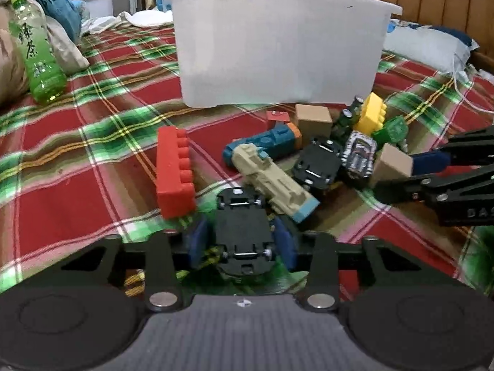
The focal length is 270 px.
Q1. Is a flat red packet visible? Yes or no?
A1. No.

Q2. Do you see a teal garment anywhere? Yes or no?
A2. No.

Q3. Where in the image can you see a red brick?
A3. x=174, y=170

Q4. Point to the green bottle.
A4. x=39, y=55

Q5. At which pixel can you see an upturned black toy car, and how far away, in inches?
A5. x=241, y=222, 5.6 inches

